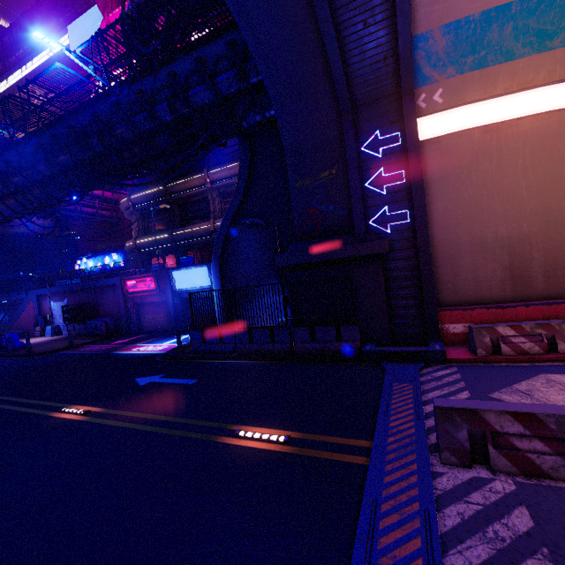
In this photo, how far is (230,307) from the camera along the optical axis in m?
12.4

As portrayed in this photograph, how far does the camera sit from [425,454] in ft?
15.1

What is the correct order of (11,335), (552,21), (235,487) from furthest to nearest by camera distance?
1. (11,335)
2. (552,21)
3. (235,487)

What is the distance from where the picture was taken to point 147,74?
12.2 m

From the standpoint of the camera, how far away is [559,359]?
309 inches

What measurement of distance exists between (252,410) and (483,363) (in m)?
6.88

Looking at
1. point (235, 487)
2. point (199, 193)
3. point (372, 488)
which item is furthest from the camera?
point (199, 193)

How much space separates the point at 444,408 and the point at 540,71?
1147cm

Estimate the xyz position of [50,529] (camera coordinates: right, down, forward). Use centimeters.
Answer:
(-330, 352, 403)

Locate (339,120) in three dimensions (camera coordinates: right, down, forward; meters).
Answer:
(2.21, -6.28, 10.95)

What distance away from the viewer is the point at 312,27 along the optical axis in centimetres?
916

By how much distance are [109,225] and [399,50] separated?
44590 mm

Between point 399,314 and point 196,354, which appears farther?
point 196,354

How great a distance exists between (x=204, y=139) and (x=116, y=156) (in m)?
6.62

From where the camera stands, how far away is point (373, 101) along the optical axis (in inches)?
409

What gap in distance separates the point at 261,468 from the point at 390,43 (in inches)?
481

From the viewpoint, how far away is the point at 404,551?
308cm

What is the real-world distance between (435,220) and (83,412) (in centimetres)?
1311

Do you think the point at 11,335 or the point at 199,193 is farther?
the point at 199,193

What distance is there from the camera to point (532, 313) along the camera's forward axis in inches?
368

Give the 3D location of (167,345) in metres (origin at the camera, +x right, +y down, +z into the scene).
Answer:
(-6.82, 3.74, 16.73)

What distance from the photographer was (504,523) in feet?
11.0

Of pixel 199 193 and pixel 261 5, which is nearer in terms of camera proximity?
pixel 261 5
